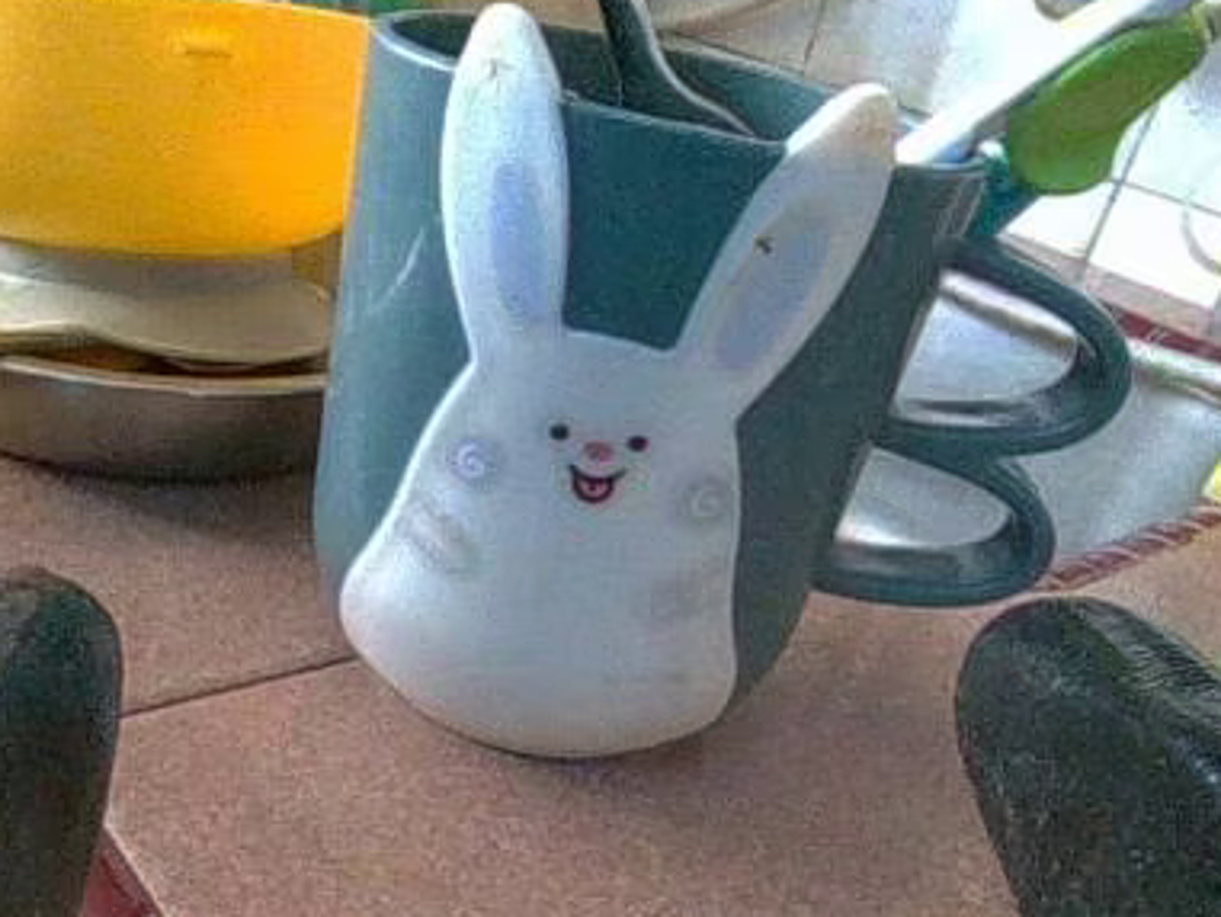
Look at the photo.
If the robot turned its wrist camera as little as possible so that the yellow dish at (84, 113) ended up dead centre, would it turn right or left?
(A) left
(B) right
A
If a pan meant to centre the yellow dish at (84, 113) went the right way but far too far, which edge of the view would the yellow dish at (84, 113) drift toward, right or left?
(A) right
(B) left
A
